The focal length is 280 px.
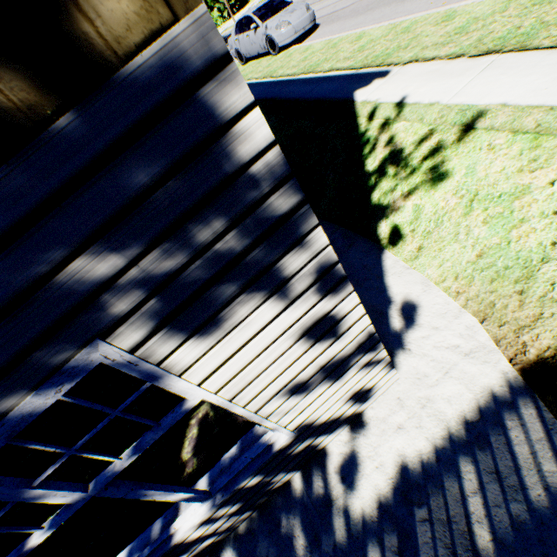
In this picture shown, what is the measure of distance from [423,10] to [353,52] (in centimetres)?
186

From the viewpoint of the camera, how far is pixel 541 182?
2.96 metres

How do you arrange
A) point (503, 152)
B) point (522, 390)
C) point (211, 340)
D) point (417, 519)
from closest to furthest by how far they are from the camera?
1. point (211, 340)
2. point (417, 519)
3. point (522, 390)
4. point (503, 152)

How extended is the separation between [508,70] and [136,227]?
528cm

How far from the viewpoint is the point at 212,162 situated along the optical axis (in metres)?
1.12

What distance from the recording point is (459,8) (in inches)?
224

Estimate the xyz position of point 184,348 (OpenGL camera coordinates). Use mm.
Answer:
(-509, -382, -1517)

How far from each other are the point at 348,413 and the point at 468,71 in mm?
5222

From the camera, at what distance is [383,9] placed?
338 inches

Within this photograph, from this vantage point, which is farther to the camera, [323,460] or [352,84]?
[352,84]

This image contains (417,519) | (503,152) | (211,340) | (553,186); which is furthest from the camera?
(503,152)

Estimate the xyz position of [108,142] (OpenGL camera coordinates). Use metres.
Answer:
(-0.57, 0.46, -0.93)

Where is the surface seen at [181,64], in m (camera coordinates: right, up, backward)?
(-0.32, 0.71, -0.93)

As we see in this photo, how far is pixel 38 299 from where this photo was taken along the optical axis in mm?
1065

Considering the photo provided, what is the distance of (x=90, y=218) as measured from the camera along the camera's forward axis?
1015mm

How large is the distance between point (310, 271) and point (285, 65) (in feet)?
36.0

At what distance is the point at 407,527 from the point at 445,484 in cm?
51

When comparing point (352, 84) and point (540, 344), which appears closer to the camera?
point (540, 344)

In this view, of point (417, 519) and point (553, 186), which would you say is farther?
point (553, 186)

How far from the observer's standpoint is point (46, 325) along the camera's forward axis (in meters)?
1.12

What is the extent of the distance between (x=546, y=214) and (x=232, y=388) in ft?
11.5

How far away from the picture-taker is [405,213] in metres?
4.15

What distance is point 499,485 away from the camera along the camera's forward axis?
93.1 inches
